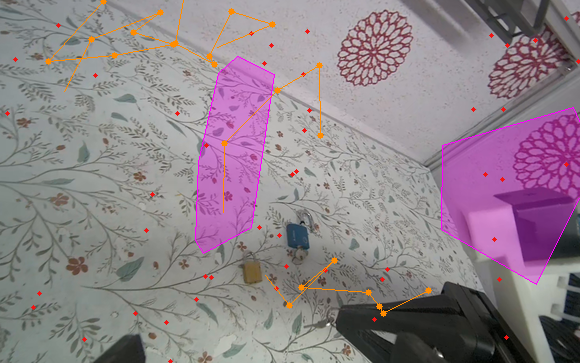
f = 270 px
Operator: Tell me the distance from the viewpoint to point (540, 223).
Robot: approximately 14.7 centimetres
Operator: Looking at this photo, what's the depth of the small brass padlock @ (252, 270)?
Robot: approximately 35.7 centimetres
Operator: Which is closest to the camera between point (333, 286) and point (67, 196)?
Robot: point (67, 196)
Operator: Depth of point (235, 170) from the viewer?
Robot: approximately 44.8 centimetres
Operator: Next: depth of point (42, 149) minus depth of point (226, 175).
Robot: approximately -13.7 centimetres
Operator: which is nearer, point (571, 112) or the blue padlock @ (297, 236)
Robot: the blue padlock @ (297, 236)
